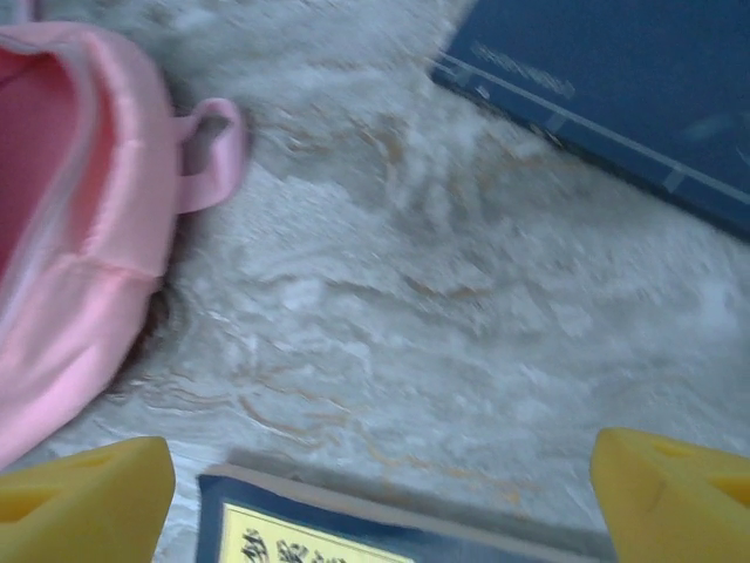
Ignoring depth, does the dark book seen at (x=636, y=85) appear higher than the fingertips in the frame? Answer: Yes.
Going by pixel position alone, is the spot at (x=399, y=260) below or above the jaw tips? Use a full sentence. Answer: The spot at (x=399, y=260) appears above the jaw tips in the 2D image.
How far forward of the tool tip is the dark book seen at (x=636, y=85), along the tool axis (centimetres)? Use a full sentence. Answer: Projected onto the approach axis, the distance from the fingertips to the dark book seen at (x=636, y=85) comes to 11.6cm.
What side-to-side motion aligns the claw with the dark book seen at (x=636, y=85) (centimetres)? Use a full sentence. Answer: Relative to the jaws, the side-to-side position of the dark book seen at (x=636, y=85) is 9.7cm right.
